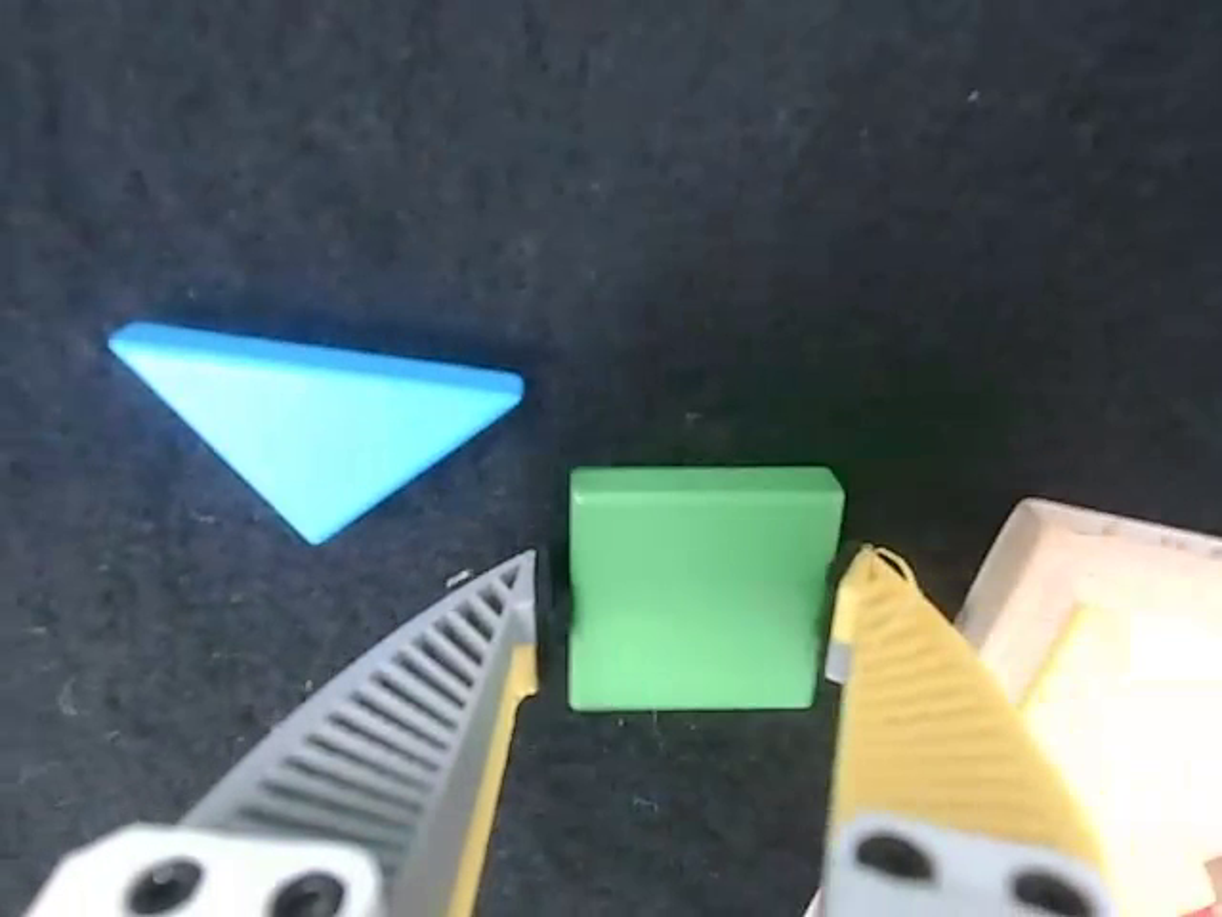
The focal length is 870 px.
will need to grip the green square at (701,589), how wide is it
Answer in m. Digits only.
0.033
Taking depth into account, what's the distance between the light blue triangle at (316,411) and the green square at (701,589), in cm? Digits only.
5.2
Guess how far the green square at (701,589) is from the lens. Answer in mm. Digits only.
112
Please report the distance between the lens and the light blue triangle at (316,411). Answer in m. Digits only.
0.100
